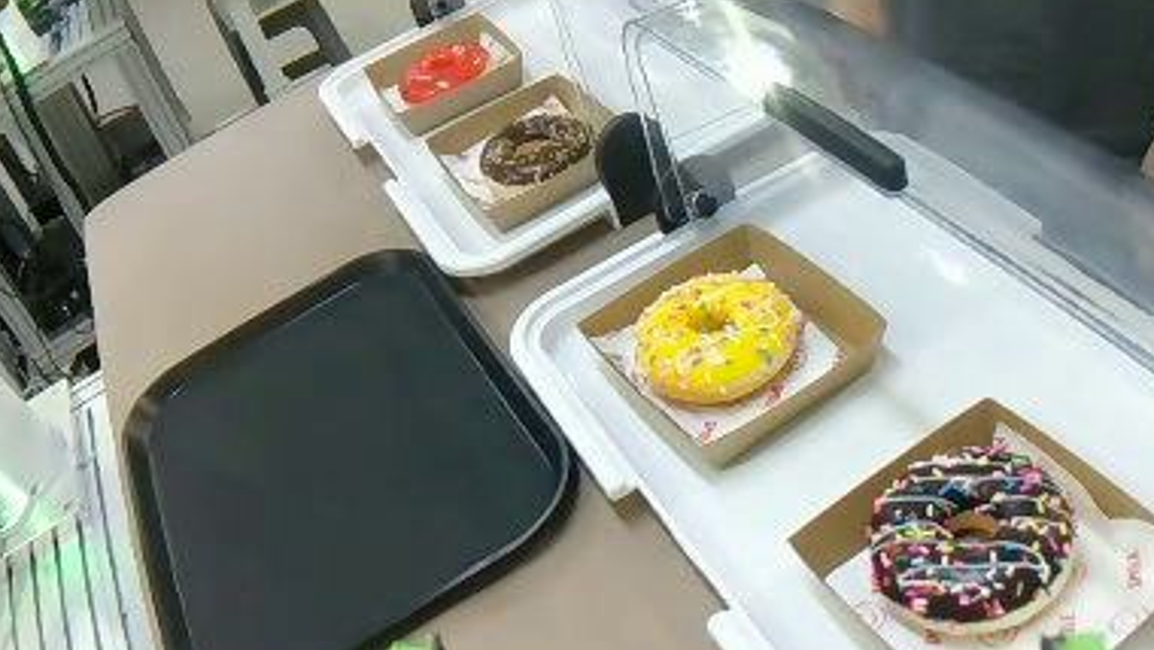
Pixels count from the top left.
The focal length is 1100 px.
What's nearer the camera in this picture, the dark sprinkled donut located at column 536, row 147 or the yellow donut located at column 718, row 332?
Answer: the yellow donut
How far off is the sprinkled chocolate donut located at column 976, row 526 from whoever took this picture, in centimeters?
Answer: 45.9 centimeters
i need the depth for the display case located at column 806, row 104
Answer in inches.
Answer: 17.9 inches
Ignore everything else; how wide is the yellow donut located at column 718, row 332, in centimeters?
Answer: 8.9 centimeters
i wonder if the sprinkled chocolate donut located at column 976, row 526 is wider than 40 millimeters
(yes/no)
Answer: yes
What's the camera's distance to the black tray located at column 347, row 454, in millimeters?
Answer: 654 millimeters
